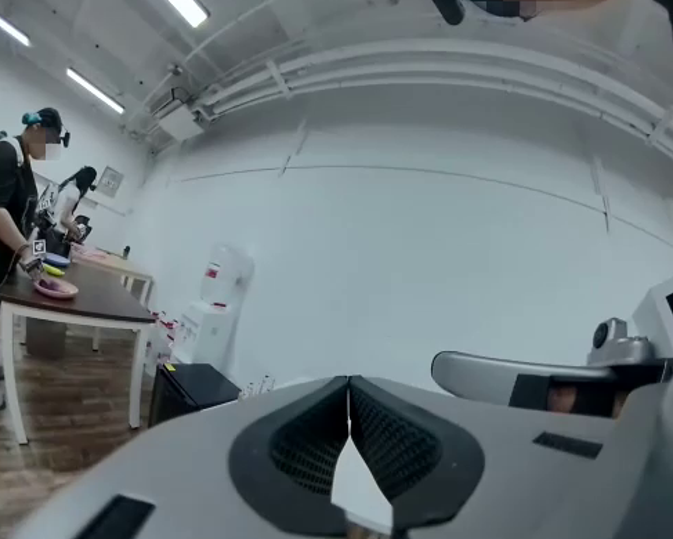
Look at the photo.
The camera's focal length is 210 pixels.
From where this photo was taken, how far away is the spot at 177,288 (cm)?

196.7cm

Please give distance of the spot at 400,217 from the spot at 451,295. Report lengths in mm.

550mm

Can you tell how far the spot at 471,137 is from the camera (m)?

1.179m

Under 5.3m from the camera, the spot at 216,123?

Yes

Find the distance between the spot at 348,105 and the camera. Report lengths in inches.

67.1in

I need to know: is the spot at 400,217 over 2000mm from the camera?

No

